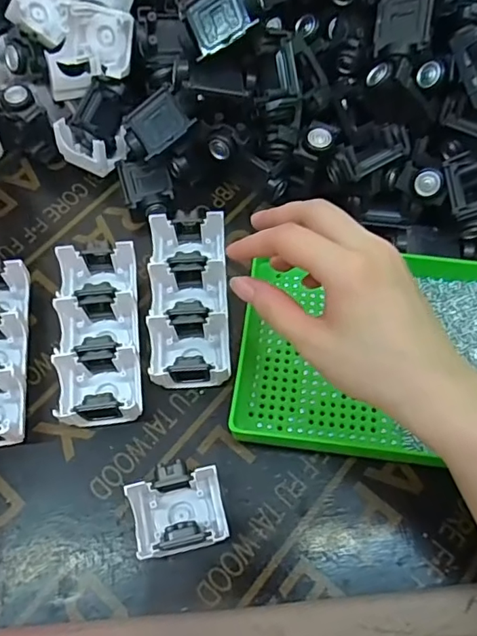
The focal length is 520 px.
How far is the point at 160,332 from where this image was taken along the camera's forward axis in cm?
39.0

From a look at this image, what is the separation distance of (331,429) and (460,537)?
0.348 ft

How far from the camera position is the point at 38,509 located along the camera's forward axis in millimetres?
349

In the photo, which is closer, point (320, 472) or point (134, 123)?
point (320, 472)

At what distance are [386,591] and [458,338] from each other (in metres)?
0.18

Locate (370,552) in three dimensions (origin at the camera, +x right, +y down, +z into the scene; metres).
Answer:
(0.086, 0.152, 0.338)

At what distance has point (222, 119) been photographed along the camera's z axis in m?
0.41

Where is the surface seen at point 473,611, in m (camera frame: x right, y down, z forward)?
(0.142, 0.177, 0.313)

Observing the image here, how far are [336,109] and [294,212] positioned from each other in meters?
0.18

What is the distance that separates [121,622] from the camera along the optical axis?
313mm

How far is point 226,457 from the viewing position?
1.198ft

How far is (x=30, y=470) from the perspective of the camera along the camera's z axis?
1.178 ft

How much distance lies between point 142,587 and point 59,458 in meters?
0.10

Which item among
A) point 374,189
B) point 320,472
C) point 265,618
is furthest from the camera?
point 374,189

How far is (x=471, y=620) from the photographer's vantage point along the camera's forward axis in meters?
0.31

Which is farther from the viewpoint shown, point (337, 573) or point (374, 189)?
point (374, 189)

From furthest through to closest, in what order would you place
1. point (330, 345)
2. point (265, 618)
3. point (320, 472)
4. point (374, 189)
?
point (374, 189) > point (320, 472) > point (265, 618) > point (330, 345)

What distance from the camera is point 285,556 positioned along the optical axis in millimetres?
337

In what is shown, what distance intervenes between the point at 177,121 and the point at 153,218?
0.08 m

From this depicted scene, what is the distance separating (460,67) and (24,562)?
1.489 ft

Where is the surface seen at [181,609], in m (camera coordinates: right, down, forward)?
(-0.036, 0.183, 0.324)

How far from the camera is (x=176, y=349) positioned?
39.2 centimetres
